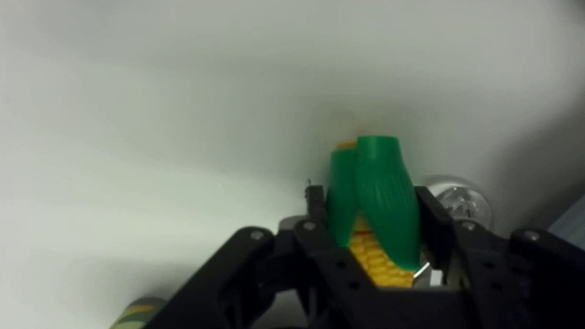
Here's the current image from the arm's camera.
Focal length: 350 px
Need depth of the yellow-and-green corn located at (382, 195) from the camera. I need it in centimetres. The camera sees the yellow-and-green corn located at (382, 195) at a depth of 14.9 centimetres.
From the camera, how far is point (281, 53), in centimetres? The camera is separated from point (281, 53) by 17.3 centimetres.
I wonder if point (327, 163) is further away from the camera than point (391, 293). yes
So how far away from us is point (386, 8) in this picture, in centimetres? The depth of point (386, 8) is 16.4 centimetres.
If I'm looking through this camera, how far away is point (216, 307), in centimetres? From the look of it, point (216, 307) is 8.8 centimetres from the camera.
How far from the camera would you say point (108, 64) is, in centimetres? The camera sees point (108, 64) at a depth of 18.2 centimetres.
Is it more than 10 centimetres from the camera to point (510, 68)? yes
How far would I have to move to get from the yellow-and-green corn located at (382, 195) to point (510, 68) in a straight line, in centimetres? The Euclidean distance from the yellow-and-green corn located at (382, 195) to point (510, 68) measures 8.9 centimetres.
